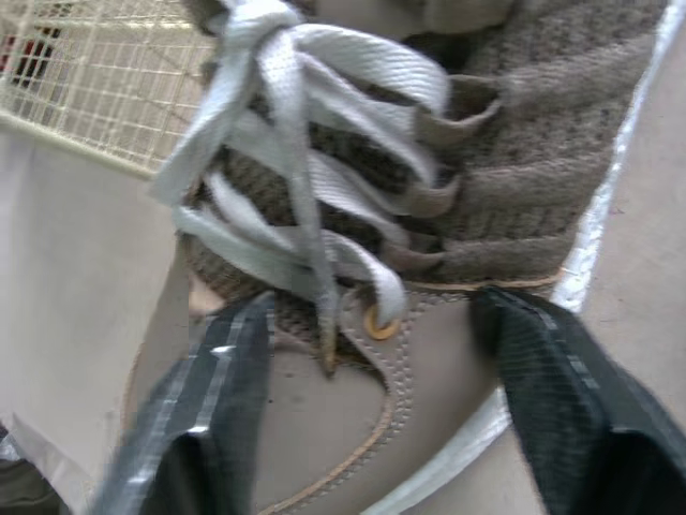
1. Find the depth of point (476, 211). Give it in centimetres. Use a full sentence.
Along the camera's viewing axis, point (476, 211) is 8.9 cm out.
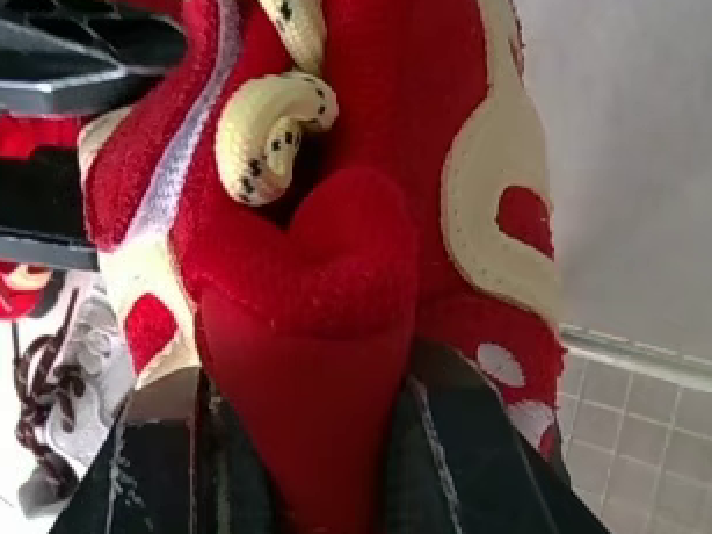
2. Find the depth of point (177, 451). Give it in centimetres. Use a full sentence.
Along the camera's viewing axis, point (177, 451) is 6.8 cm out.
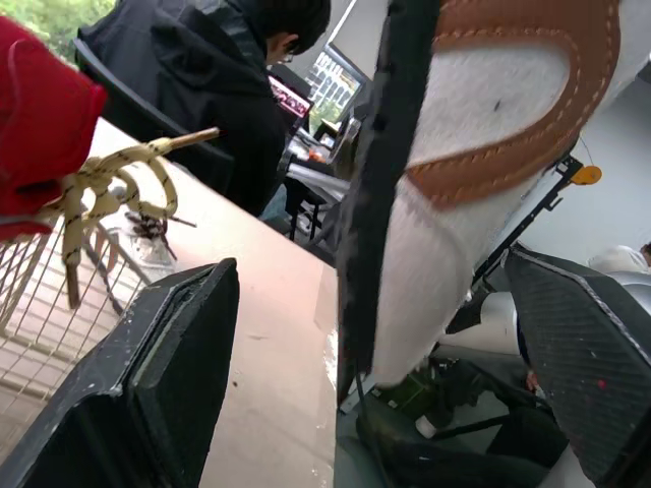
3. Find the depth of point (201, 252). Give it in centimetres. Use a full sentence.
Along the camera's viewing axis, point (201, 252) is 50.1 cm out.
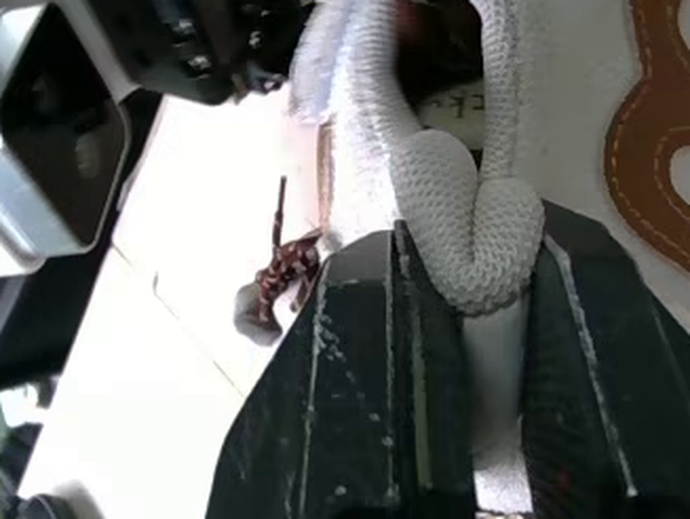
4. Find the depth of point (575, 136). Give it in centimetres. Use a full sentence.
Along the camera's viewing axis, point (575, 136) is 10.8 cm out.
